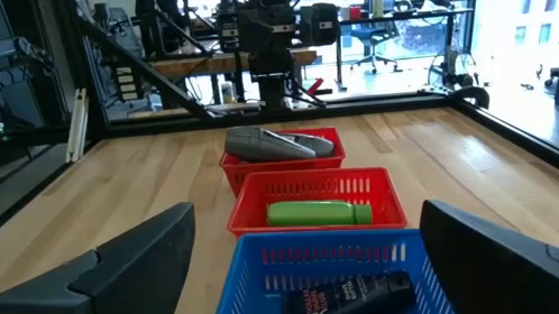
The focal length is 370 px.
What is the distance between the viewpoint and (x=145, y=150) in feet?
2.182

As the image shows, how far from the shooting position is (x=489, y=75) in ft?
13.393

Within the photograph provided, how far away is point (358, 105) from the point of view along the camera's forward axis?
755 millimetres

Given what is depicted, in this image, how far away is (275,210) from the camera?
0.357m

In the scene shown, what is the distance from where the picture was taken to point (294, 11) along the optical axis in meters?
0.552

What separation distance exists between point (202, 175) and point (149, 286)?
18.89 inches

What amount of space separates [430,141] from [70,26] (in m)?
0.666

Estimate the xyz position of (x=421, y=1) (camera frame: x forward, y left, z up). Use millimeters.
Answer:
(4047, -1582, 1733)

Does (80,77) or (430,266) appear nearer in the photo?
(430,266)

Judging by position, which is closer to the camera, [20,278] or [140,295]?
[140,295]

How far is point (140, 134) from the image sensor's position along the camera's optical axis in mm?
751

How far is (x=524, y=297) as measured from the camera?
6.9cm

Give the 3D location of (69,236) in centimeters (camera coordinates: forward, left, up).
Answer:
(42.6, 24.7, -9.3)

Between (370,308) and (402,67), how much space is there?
442.3cm

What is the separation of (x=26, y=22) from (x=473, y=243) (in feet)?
12.072

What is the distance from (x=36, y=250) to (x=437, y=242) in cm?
44.5

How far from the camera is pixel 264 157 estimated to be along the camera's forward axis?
1.416ft

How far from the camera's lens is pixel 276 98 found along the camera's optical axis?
741 mm

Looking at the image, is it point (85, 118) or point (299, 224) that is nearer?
point (299, 224)

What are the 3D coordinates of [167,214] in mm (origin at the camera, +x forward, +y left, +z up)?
(95, 29, -15)

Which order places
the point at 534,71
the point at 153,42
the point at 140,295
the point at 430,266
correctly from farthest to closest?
the point at 534,71 > the point at 153,42 > the point at 430,266 > the point at 140,295

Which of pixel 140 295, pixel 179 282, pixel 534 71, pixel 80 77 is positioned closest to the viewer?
pixel 140 295

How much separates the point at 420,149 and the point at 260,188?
0.961 ft
